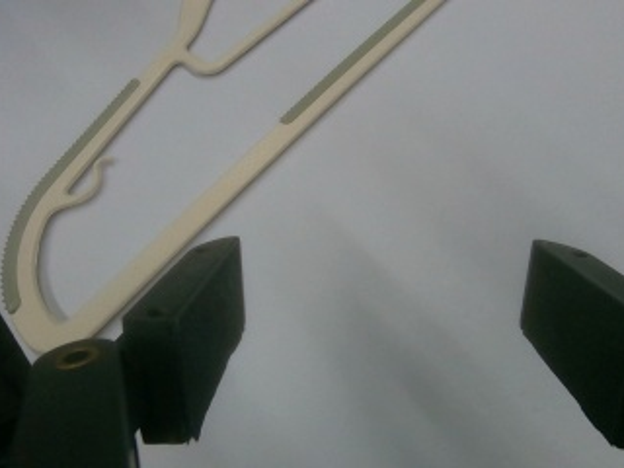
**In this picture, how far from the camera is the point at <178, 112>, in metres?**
About 0.208 metres from the camera.

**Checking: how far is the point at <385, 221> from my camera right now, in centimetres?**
Estimated at 17.5 centimetres.

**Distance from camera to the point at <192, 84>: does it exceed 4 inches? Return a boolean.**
True

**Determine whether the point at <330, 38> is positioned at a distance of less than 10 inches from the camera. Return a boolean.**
True

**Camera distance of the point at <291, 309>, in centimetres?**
Estimated at 16.4 centimetres.

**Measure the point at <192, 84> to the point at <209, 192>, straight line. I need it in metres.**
Around 0.064 metres, point to point.

